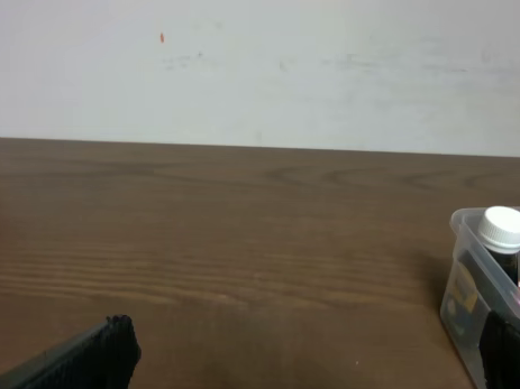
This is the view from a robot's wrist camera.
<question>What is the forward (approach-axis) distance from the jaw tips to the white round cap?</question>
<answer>approximately 14 cm</answer>
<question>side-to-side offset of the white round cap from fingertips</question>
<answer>13 cm right</answer>
